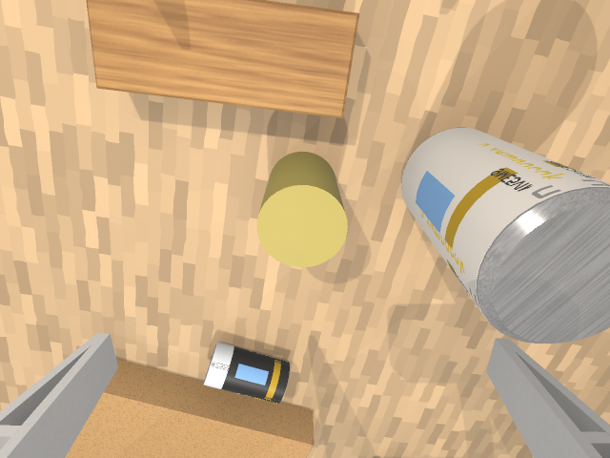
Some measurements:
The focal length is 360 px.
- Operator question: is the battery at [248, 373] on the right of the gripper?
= No.
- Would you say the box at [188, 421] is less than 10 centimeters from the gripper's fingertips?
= No.
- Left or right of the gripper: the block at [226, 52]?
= left
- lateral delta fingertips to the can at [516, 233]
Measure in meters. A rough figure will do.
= 0.07 right
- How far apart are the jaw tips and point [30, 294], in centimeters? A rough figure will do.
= 28
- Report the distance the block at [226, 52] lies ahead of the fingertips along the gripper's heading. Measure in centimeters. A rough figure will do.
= 13
